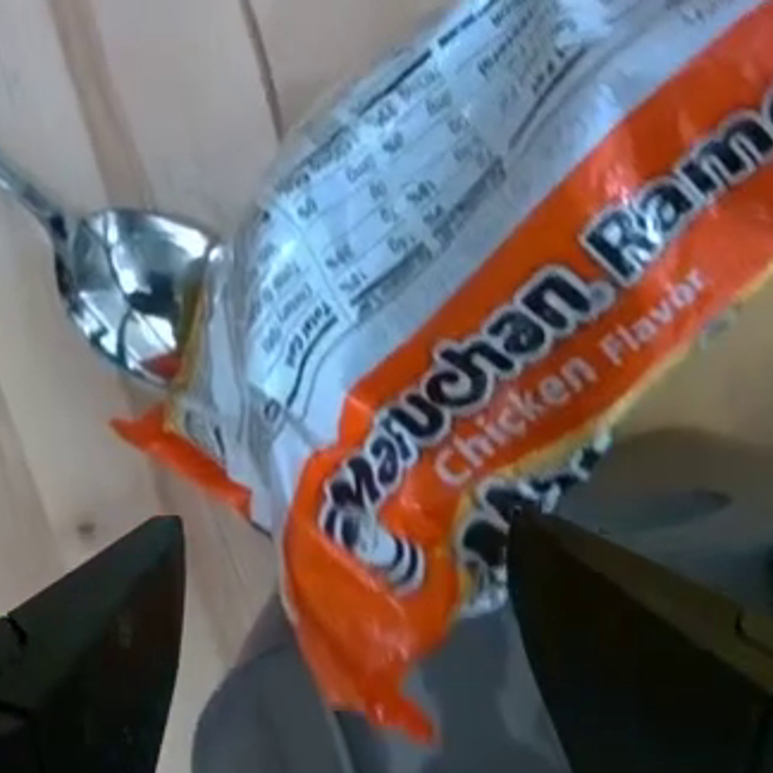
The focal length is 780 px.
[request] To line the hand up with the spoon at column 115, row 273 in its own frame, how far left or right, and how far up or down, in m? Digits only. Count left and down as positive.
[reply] (0.053, -0.023)
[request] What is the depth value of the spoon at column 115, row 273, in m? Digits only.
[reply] 0.190
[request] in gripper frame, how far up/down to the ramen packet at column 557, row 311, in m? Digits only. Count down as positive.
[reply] -0.034
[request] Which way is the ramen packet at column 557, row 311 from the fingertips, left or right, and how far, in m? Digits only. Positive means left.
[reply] -0.025
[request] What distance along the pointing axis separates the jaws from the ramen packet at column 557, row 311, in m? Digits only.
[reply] 0.006
